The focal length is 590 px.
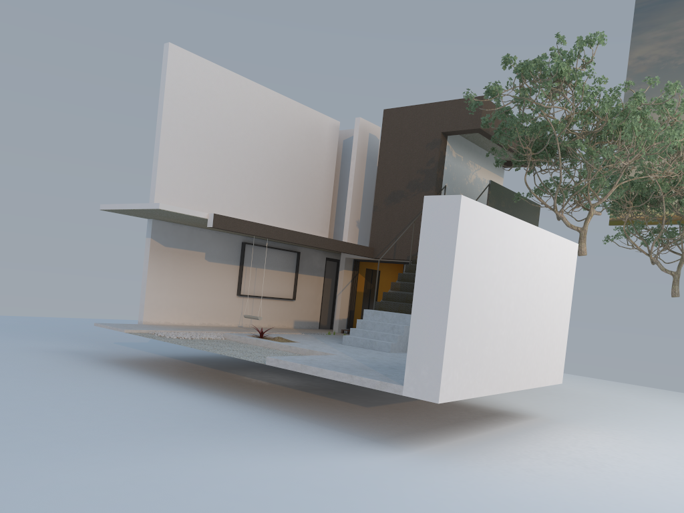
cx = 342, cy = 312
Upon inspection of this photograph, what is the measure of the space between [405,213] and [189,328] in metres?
5.85

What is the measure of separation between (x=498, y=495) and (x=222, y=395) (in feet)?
16.0

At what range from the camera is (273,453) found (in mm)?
6270

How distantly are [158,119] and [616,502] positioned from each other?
10798mm

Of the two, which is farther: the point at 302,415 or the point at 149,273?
the point at 149,273

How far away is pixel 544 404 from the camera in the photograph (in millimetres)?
11646

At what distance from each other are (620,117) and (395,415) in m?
6.39

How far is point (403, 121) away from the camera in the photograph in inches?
571

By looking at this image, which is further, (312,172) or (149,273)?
(312,172)

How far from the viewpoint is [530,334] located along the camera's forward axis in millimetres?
8591

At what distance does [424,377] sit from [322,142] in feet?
35.0

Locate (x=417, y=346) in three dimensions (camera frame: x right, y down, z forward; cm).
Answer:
(88, 40, 687)

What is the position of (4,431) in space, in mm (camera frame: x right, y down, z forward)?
(-3449, 1221, 6023)

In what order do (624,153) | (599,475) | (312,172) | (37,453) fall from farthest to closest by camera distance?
(312,172) → (624,153) → (599,475) → (37,453)

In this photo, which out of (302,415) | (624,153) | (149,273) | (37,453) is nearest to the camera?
(37,453)

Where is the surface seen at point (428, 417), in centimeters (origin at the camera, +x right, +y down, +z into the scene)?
(134, 162, 913)

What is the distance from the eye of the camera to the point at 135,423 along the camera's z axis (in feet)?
22.6

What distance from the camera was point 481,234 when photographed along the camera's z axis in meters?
7.06

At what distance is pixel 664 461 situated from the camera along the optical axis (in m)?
7.78

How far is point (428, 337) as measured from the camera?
678cm

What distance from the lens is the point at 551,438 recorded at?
8.50 metres

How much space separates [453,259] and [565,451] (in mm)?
3189

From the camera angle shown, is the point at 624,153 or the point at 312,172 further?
the point at 312,172
